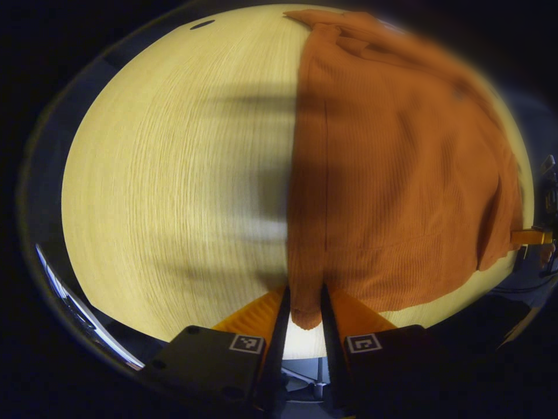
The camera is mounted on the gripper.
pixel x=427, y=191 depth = 14 centimeters
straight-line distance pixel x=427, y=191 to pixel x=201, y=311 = 27 centimeters
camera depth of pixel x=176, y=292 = 16 centimeters
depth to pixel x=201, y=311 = 16 centimeters
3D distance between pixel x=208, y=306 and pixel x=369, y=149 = 23 centimeters
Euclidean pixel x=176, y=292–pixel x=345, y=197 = 20 centimeters
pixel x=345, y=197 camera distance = 14 centimeters
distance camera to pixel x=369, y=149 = 14 centimeters
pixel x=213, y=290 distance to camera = 15 centimeters
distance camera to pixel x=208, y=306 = 16 centimeters
